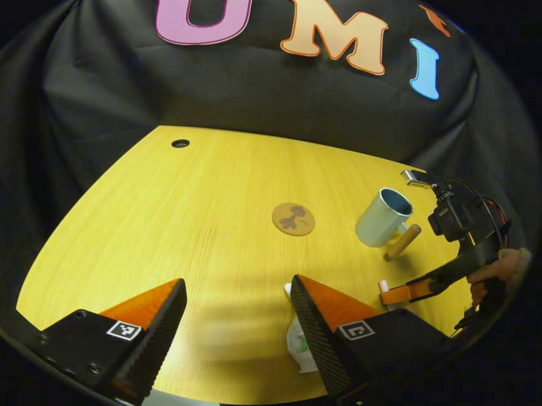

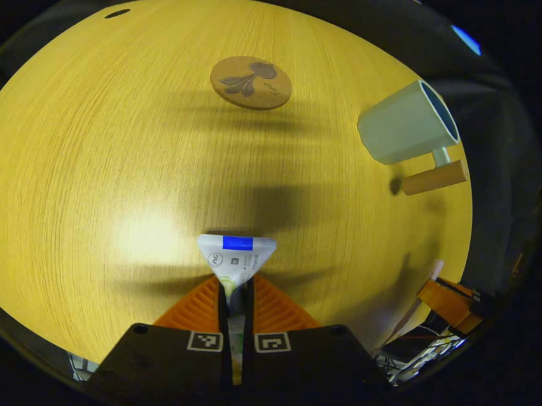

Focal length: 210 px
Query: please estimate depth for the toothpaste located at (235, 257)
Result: 4.7 in, roughly.
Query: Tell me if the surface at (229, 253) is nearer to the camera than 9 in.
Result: Yes.
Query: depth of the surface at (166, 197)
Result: It's 5.2 in away.
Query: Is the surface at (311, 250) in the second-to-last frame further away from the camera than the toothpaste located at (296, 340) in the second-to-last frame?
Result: Yes.
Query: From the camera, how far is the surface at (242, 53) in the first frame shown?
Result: Maybe 16.0 in.
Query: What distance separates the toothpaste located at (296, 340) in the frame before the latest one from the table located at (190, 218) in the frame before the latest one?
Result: My estimate is 10.6 in.
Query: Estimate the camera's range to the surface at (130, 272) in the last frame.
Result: Roughly 4.6 in from the viewpoint.
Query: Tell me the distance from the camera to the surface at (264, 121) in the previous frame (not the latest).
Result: Roughly 23.2 in.
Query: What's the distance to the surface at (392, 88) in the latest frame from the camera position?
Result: Somewhere near 10.8 in.
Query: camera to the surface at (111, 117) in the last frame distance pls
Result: About 4.6 in from the camera.
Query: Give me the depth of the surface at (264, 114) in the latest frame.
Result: It's about 6.6 in away.
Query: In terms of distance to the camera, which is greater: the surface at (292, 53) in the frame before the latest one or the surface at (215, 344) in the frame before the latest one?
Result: That would be the surface at (292, 53) in the frame before the latest one.
